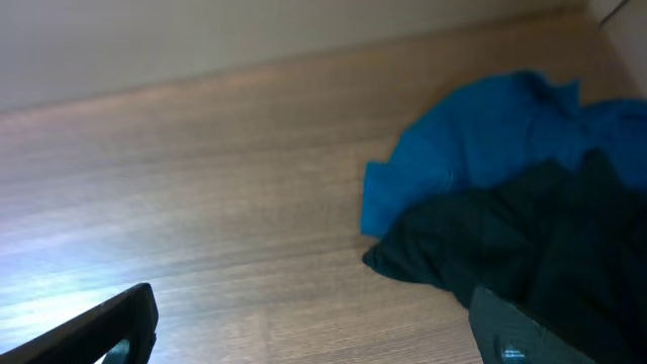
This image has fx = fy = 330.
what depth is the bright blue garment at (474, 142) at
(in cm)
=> I'd estimate 35.1 centimeters.
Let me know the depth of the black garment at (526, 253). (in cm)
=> Maybe 30.8 centimeters.
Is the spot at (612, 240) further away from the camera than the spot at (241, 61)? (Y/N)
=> N.
